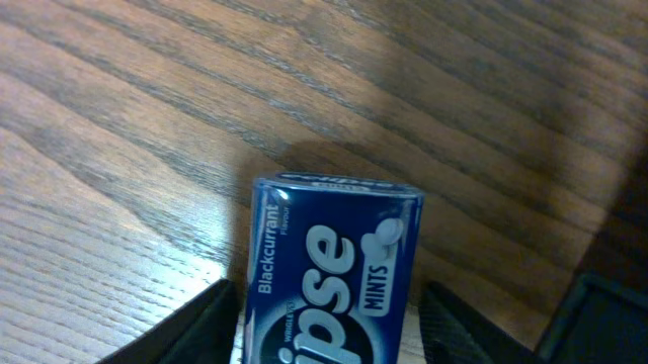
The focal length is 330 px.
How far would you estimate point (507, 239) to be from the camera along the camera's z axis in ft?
0.313

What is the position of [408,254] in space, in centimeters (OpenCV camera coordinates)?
(1.8, 1.6, 7.3)

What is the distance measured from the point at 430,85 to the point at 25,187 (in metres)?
0.119

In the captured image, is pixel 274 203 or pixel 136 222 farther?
pixel 136 222

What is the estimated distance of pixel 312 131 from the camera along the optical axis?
0.092 m

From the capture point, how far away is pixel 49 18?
0.292ft

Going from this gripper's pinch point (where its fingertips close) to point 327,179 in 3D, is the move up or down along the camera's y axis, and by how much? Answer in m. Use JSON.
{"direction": "up", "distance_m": 0.034}

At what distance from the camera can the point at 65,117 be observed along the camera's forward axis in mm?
92

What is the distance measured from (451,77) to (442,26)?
14 mm

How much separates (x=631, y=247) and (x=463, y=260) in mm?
50

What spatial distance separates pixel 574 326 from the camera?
93 millimetres

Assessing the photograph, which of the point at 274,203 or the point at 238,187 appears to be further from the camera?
the point at 238,187

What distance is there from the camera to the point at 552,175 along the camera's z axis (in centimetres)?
9.3

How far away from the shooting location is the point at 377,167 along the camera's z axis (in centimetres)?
9.3

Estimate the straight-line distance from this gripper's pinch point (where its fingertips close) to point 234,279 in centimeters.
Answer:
2.7

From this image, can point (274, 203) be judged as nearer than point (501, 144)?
Yes

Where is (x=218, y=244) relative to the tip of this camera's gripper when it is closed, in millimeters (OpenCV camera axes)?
(-31, -16, 0)

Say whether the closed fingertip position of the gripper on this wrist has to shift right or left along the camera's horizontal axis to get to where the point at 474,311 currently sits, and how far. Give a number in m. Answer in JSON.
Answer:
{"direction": "right", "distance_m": 0.034}

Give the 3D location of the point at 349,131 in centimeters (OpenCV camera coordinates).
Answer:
(0.7, -1.4, 9.2)

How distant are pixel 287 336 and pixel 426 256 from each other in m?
0.046

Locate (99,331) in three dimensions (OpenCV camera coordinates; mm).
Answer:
(-69, 45, 99)

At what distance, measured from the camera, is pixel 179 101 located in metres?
0.091

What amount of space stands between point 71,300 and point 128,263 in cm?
2.1

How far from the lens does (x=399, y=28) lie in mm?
89

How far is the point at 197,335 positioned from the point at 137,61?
7.4 centimetres
